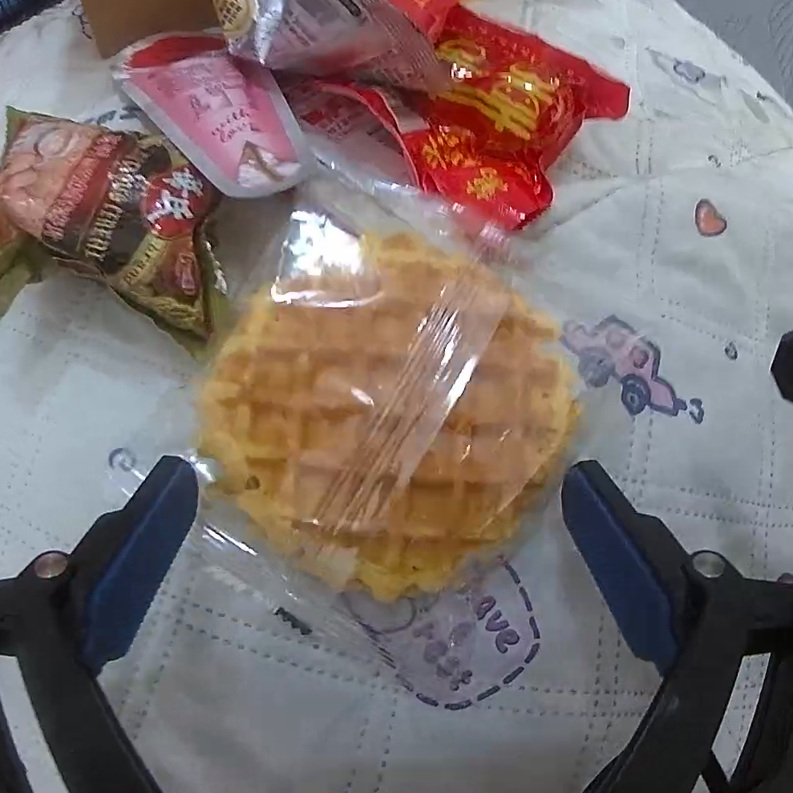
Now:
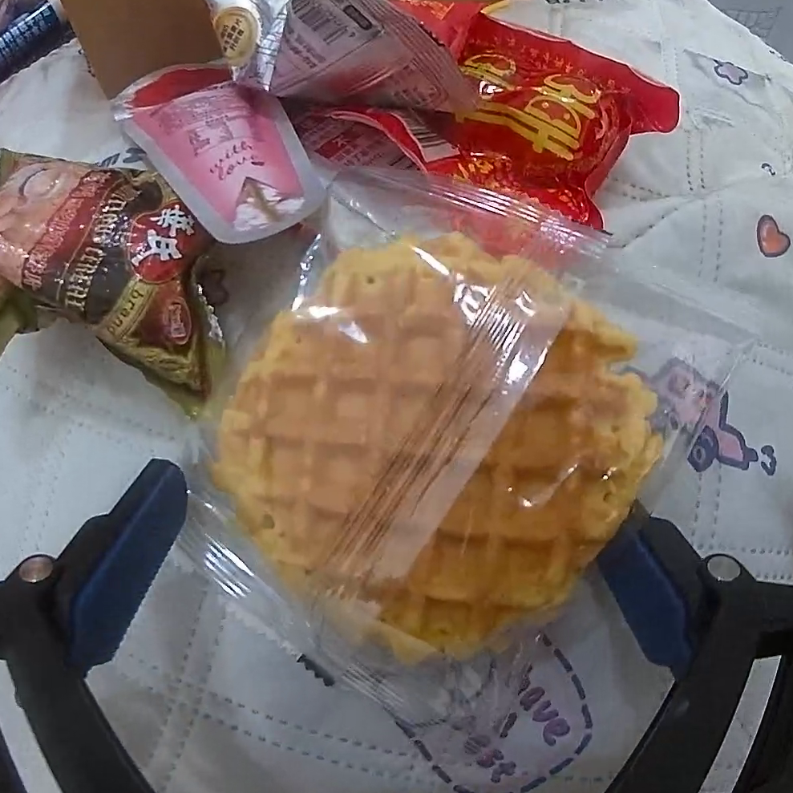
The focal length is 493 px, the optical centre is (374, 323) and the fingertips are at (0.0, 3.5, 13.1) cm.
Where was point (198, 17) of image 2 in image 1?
out of view
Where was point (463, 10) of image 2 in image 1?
[442, 0]
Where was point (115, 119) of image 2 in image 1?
[113, 78]
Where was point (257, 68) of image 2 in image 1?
[254, 42]
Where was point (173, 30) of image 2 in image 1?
out of view
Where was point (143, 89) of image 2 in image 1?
[140, 52]
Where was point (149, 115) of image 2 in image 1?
[147, 77]
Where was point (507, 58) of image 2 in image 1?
[479, 46]
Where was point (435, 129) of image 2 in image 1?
[410, 104]
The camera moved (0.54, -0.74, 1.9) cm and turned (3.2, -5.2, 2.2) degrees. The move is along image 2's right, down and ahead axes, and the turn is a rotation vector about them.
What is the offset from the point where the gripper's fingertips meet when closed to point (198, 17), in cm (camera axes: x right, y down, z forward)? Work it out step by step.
Match in image 1: out of view, so can't triangulate
Depth by eye ≈ 17.6 cm
Right of the camera ≈ -7.8 cm
Down from the camera ≈ -13.5 cm
From the fingertips = (right, down, depth) - fingertips = (-7.8, -13.5, 17.6) - (0.0, 3.5, 13.1) = (-7.8, -17.0, 4.5) cm
Between the fingers? no
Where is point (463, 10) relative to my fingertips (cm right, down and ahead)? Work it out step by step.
Match in image 1: (442, 0)
Lens distortion: too large to triangulate
Depth by eye ≈ 14.7 cm
Right of the camera ≈ 3.2 cm
Down from the camera ≈ -11.1 cm
From the fingertips = (right, down, depth) - fingertips = (3.2, -11.1, 14.7) - (0.0, 3.5, 13.1) = (3.2, -14.6, 1.6) cm
Between the fingers? no
